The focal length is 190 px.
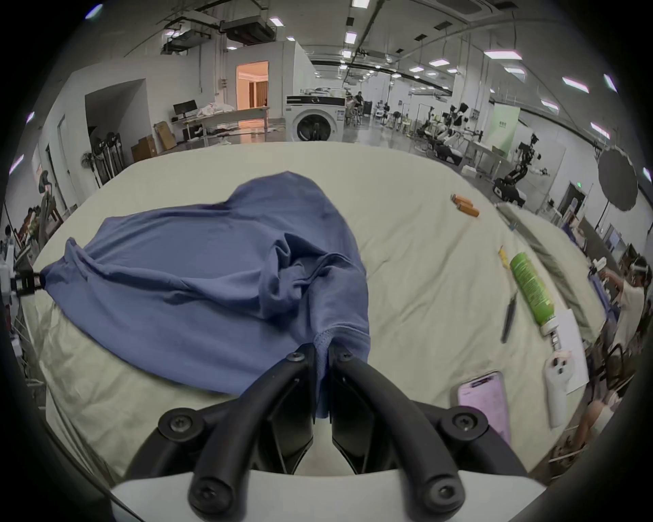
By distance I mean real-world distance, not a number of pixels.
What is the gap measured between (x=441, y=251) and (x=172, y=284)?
393 millimetres

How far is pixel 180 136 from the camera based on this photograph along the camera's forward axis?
388.2 cm

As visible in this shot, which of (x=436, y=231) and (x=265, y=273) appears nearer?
(x=265, y=273)

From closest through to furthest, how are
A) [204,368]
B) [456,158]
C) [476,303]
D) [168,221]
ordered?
[204,368], [476,303], [168,221], [456,158]

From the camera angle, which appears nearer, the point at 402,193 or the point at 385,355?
the point at 385,355

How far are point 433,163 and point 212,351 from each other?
1101 millimetres

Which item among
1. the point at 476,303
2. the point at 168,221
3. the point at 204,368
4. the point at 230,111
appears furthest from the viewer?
the point at 230,111

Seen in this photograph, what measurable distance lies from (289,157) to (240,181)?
0.787 ft

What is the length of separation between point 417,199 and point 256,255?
0.43m

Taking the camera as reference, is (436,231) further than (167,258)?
Yes

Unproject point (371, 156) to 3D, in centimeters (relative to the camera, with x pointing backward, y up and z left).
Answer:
(-69.4, 42.3, -18.0)

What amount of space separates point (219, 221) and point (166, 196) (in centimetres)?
35.7

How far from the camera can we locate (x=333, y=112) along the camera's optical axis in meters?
1.54

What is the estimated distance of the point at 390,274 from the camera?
0.27 meters

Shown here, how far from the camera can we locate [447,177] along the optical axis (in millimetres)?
668

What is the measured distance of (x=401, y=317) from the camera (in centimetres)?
22.0

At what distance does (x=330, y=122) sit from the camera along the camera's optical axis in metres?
1.62

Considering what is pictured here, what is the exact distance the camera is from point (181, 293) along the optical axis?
148mm

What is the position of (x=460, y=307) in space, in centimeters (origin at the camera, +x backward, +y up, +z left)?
(-23.1, -6.6, -19.3)

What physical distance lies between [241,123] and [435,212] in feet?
24.17

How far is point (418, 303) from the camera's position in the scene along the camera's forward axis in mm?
233

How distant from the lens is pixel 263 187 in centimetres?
35.7

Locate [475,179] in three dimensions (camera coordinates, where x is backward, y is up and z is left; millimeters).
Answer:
(-3050, 1728, -3148)
